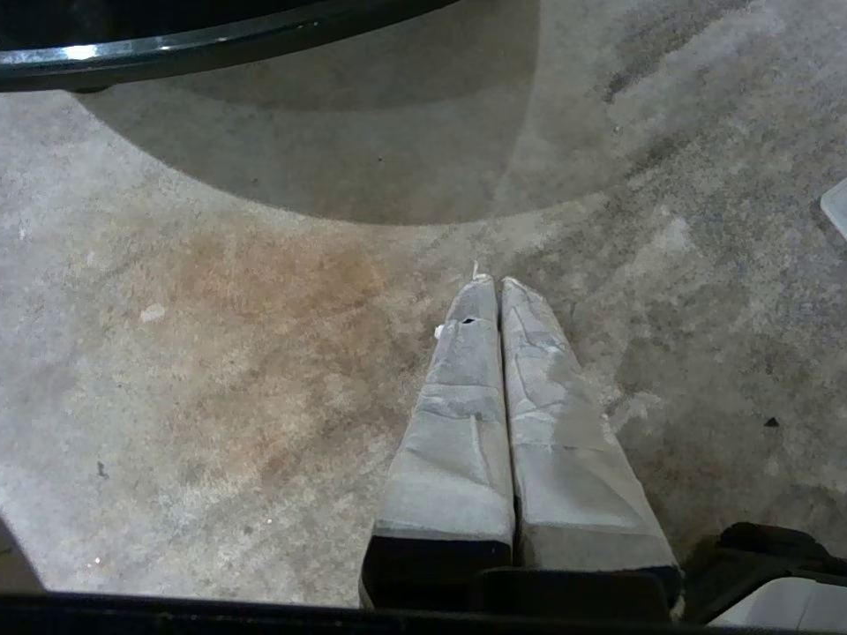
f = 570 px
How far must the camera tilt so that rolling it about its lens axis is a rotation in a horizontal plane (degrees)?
9 degrees
